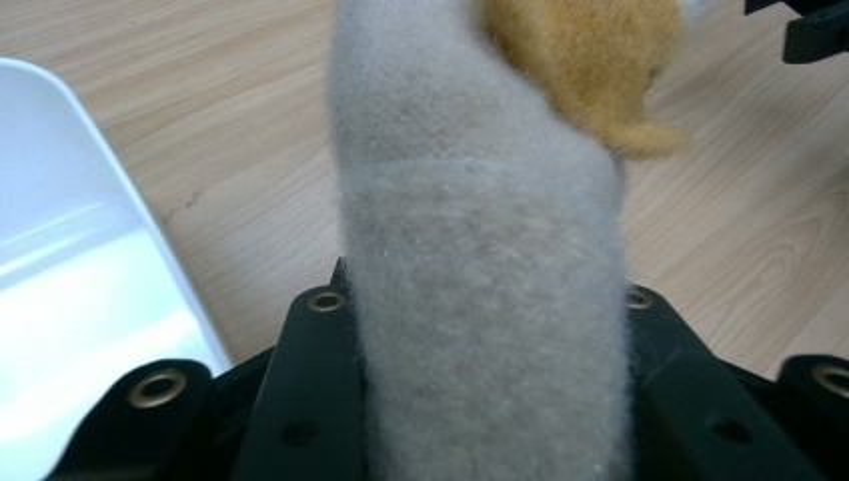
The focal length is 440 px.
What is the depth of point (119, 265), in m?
0.226
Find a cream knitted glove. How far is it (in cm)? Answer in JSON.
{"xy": [481, 187], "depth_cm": 6.3}
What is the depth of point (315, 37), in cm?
31.1
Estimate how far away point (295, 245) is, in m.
0.245
